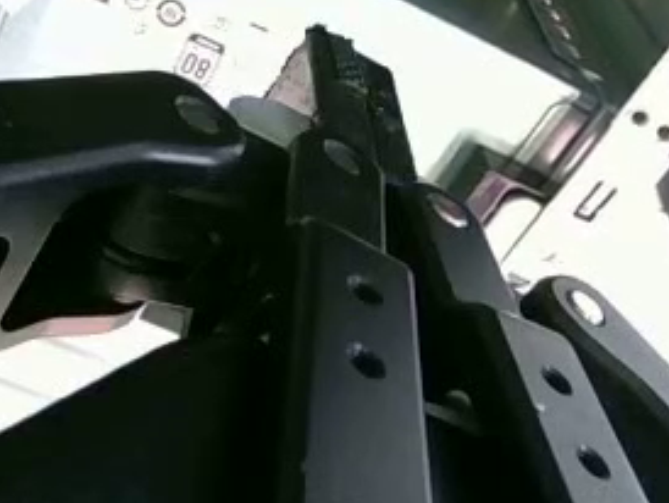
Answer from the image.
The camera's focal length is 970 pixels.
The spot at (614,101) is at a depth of 22.8 centimetres.
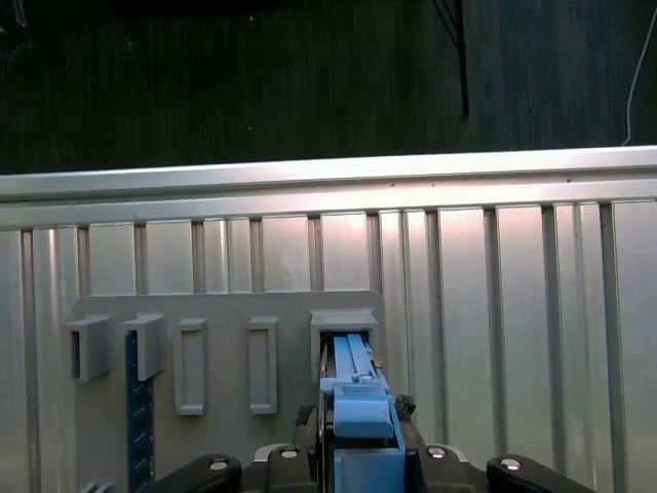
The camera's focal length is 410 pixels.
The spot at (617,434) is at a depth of 27.2 centimetres.
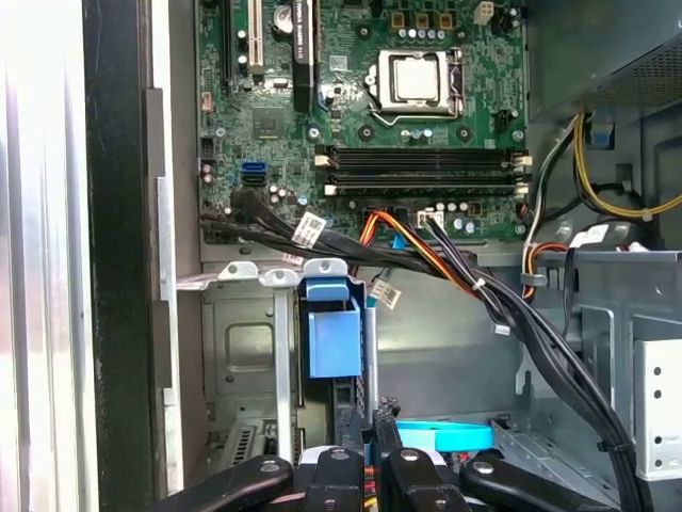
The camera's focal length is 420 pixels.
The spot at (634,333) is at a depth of 22.6 centimetres.
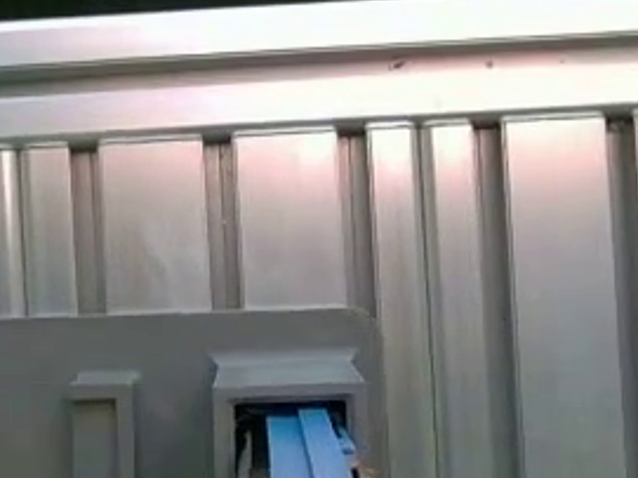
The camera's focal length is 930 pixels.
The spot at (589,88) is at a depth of 28.1 centimetres.
